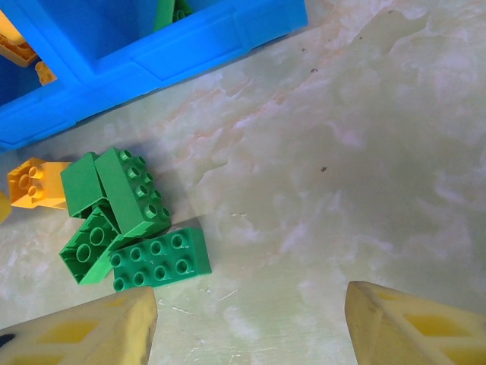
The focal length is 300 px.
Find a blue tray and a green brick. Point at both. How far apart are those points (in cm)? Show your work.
Blue tray: at (107, 58), depth ~ 19.6 cm
Green brick: at (171, 258), depth ~ 19.1 cm
Gap across the image ~ 13.9 cm
Depth gap = 19.6 - 19.1 = 0.5 cm
Total distance = sqrt(gap across the image**2 + depth gap**2) = sqrt(13.9**2 + 0.5**2) = 13.9 cm
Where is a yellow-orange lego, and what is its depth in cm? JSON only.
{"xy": [34, 182], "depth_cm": 23.4}
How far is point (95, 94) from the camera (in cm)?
21.2
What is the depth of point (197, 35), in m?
0.182
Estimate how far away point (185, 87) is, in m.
0.241
